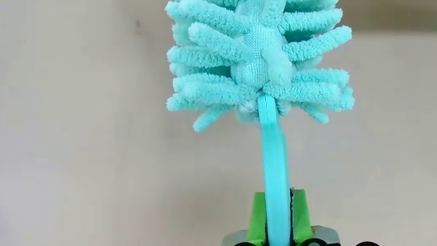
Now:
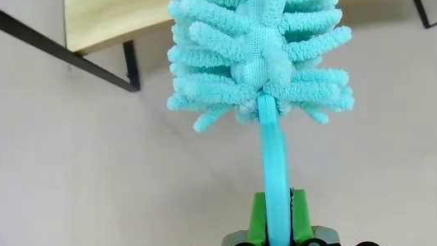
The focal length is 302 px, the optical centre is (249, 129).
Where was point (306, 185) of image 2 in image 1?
[365, 171]
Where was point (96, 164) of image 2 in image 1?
[156, 128]
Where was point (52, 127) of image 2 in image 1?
[109, 84]
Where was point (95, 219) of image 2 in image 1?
[145, 188]
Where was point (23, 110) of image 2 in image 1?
[75, 64]
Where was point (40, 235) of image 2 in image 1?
[73, 201]
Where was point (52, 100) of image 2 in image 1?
[113, 56]
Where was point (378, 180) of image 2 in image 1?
[426, 174]
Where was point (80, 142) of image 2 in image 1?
[139, 103]
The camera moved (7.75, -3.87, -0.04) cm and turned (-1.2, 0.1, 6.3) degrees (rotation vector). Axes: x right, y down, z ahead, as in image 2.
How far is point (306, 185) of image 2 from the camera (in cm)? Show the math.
Match in image 1: (365, 171)
Lens distortion: too large to triangulate
Estimated depth ≈ 34.7 cm
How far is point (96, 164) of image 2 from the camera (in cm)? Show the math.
Match in image 1: (156, 128)
Lens distortion: too large to triangulate
Estimated depth ≈ 32.9 cm
